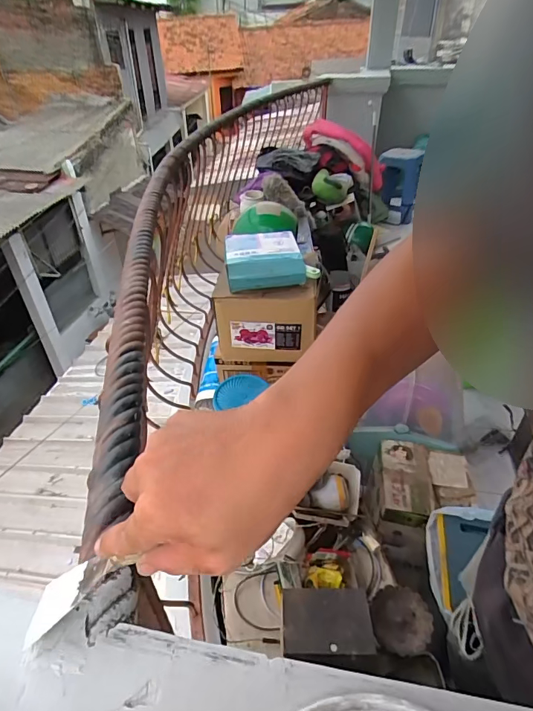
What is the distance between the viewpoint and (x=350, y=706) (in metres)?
0.243

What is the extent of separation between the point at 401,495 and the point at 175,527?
1.059 metres

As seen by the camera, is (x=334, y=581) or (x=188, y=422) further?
(x=334, y=581)

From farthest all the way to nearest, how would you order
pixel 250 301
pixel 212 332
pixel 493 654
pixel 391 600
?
1. pixel 212 332
2. pixel 250 301
3. pixel 391 600
4. pixel 493 654

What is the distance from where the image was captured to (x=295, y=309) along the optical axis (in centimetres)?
115.7

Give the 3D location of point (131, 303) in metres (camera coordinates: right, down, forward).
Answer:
(-0.206, -0.080, 0.639)

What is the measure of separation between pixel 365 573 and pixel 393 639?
0.155 metres

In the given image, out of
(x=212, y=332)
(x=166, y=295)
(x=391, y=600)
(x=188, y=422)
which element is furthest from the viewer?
(x=166, y=295)

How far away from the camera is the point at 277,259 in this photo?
112.7cm

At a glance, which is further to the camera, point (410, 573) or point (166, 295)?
point (166, 295)

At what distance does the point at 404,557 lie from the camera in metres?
1.187

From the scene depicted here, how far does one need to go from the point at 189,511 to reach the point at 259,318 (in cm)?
97.8

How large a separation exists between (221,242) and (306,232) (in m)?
0.540

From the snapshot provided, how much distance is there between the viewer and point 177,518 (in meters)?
0.199

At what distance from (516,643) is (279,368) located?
91.3 centimetres

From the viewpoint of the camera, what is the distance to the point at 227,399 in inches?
41.22

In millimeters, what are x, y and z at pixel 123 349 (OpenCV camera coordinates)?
(-185, -9, 544)

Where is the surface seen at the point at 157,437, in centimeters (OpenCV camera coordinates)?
(-5.9, 4.4, 22.5)

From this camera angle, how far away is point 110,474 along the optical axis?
39.0 cm

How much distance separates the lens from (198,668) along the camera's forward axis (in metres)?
0.263

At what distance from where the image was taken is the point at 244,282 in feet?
3.581

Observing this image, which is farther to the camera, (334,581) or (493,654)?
(334,581)

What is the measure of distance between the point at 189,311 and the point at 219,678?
6.266ft
